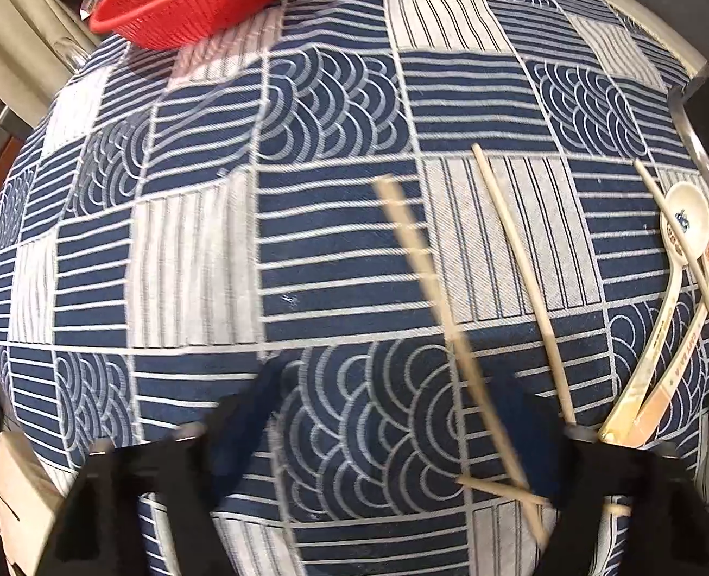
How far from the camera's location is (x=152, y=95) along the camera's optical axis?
0.519 ft

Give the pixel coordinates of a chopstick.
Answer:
(707, 291)

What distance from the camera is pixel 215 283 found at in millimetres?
131

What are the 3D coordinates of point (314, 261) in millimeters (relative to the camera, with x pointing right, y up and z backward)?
(-16, 10, -129)

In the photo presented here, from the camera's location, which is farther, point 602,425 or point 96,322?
point 96,322

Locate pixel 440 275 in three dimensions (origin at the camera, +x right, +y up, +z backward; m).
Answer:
(0.033, 0.005, -0.125)

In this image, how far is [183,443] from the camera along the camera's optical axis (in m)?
0.072

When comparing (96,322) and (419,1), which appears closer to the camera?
(96,322)

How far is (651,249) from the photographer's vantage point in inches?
4.62

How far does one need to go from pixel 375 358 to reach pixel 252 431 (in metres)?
0.053

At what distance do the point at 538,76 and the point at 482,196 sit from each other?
0.096m

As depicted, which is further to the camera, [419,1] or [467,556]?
[419,1]

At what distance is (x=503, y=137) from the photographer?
13.4cm

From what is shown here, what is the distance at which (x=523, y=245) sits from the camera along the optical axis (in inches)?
4.88

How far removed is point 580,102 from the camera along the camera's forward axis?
0.444 ft

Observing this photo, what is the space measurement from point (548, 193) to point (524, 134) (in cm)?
3.3

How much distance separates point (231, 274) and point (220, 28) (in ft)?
0.560

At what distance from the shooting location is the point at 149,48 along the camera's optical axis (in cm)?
15.8
